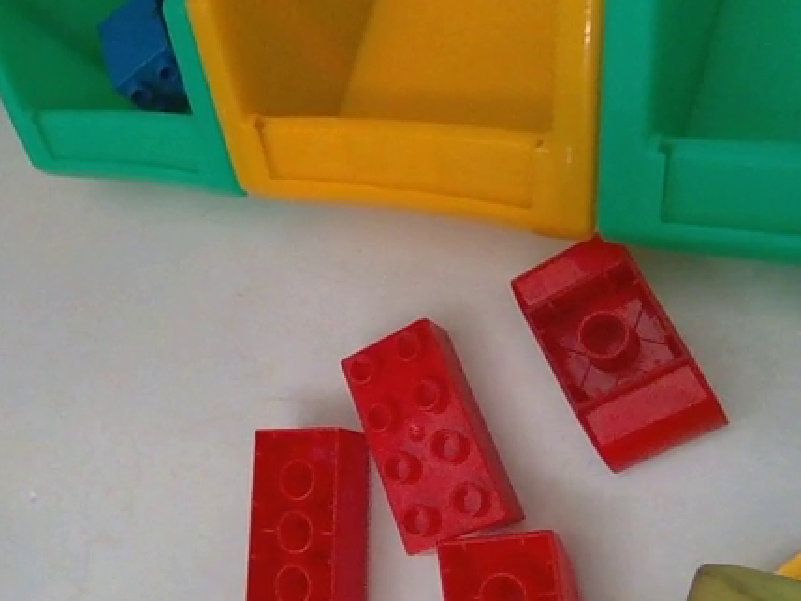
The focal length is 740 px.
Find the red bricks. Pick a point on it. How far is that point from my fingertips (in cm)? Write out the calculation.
Where the fingertips would meet: pixel (321, 598), depth ≈ 9.4 cm
Red bricks: pixel (311, 532), depth ≈ 22.5 cm
Forward = object depth - fingertip depth = 22.5 - 9.4 = 13.1 cm
Right of the fingertips ≈ -0.1 cm
Down from the fingertips ≈ 2.7 cm
Total distance = √(forward² + right² + down²) = √(13.1² + (-0.1)² + 2.7²) = 13.4 cm
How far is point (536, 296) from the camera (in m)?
0.21
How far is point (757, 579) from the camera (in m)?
0.09
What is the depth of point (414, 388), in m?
0.22
